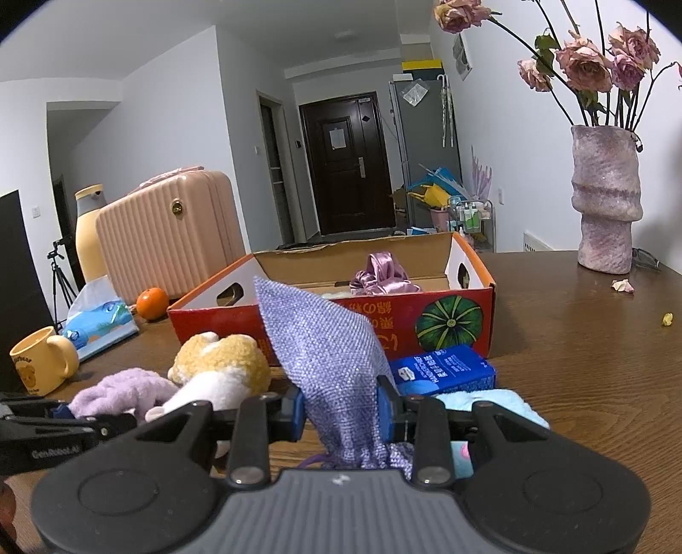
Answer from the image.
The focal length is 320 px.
[request] Need the farther of pixel <427, 215> and pixel <218, 287> from the camera. Reply in plain English.
[reply] Pixel <427, 215> is the more distant one.
[request] Work out how far pixel <111, 200> is from the camera's viewpoint. I need it in feet. Reply in plain English.
[reply] 9.2 ft, roughly.
[request] What's the camera's distance to pixel <280, 59>? I need it in feet. Reply in plain English.
[reply] Its depth is about 10.5 ft.
[request] Give me the range from the camera to pixel <552, 303>. I need it in feet. Reply in plain English.
[reply] About 1.1 ft.
